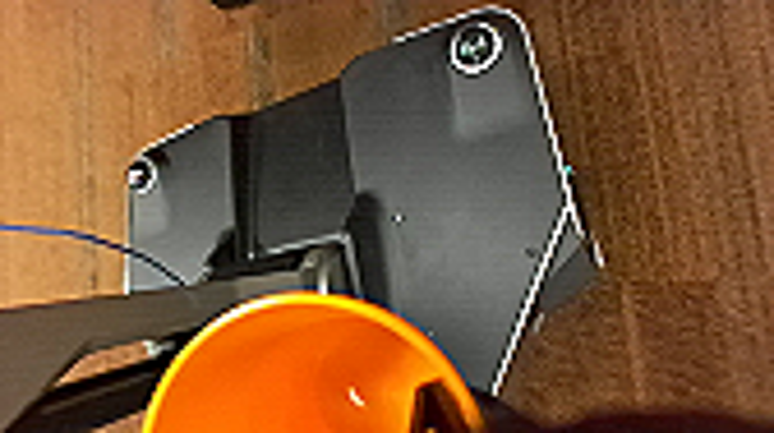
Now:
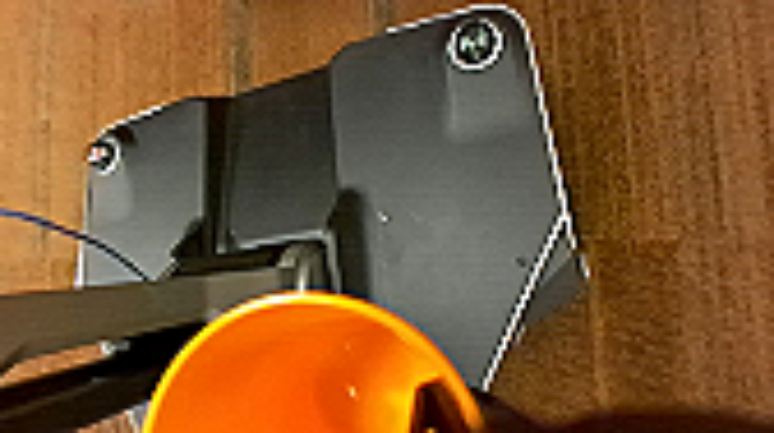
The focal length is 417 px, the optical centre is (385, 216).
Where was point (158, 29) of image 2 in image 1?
[187, 86]
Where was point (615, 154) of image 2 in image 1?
[644, 192]
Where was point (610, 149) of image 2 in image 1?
[639, 188]
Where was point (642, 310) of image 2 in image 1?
[683, 352]
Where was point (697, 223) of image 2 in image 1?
[737, 260]
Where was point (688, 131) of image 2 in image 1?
[721, 166]
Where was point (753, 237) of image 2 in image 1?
out of view
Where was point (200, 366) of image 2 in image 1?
on the gripper
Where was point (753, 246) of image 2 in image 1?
out of view
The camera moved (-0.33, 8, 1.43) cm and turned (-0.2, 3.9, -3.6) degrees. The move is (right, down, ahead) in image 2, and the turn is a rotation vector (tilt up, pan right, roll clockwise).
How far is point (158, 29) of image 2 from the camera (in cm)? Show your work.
Match in image 1: (187, 86)
Lens distortion: small
Corrected for the turn = (187, 86) rotated by (0.2, -3.9, 3.6) degrees = (160, 66)
Disparity in y = 66 - 29 = 37 px
Pixels from centre = 66 - 216 = -150 px
Depth = (focal length · move down - pixels from centre · move ahead) / disparity = (417 · 8 - (-150) · 1.43) / 37 = (3336 - (-214.5)) / 37 = 3550.5 / 37 = 96.0 cm
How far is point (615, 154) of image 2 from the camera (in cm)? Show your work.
Match in image 1: (644, 192)
Lens distortion: small
Corrected for the turn = (644, 192) rotated by (0.2, -3.9, 3.6) degrees = (607, 206)
Disparity in y = 206 - 154 = 52 px
Pixels from centre = 206 - 216 = -10 px
Depth = (focal length · move down - pixels from centre · move ahead) / disparity = (417 · 8 - (-10) · 1.43) / 52 = (3336 - (-14.3)) / 52 = 3350.3 / 52 = 64.4 cm
